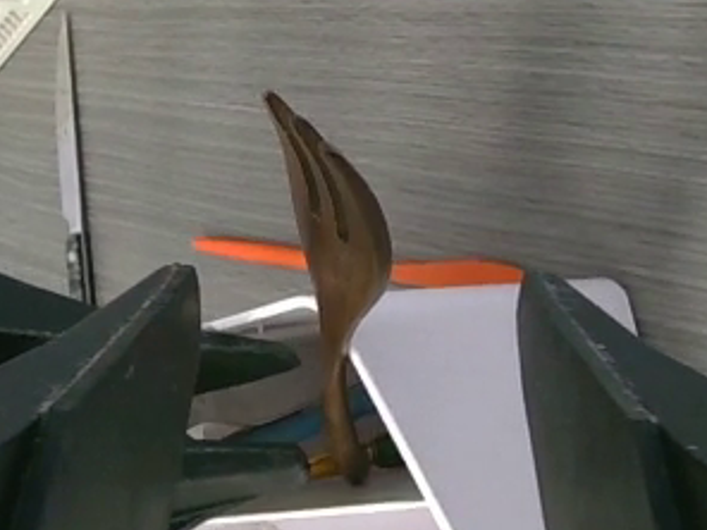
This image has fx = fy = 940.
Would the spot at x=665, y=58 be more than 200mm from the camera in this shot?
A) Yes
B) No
A
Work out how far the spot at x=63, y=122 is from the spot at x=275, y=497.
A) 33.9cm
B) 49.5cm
A
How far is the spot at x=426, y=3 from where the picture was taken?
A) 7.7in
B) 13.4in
B
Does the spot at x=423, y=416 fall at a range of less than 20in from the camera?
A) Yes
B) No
A
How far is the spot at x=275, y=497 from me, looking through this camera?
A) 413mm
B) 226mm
B
